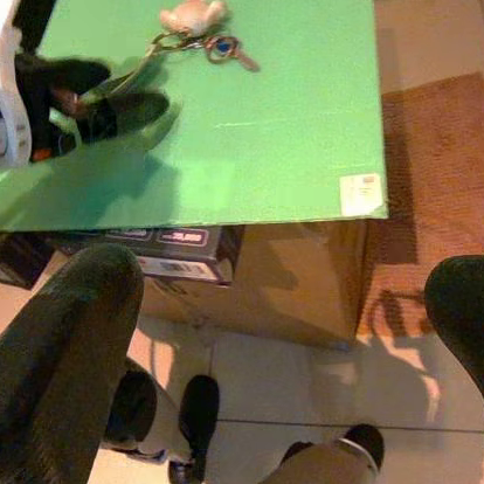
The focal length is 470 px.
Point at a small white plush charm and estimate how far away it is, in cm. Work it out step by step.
Pixel: (191, 20)
Endpoints: (170, 30), (218, 0)
Size in the image = √((218 - 170)² + (30 - 0)²) = 57 px
True size ≈ 4.4 cm
Distance = focal length · true size / size in the image = 470 · 4.4 / 57 = 36.3 cm
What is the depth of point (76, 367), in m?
0.068
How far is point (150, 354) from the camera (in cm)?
83.8
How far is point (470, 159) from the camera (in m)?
0.823
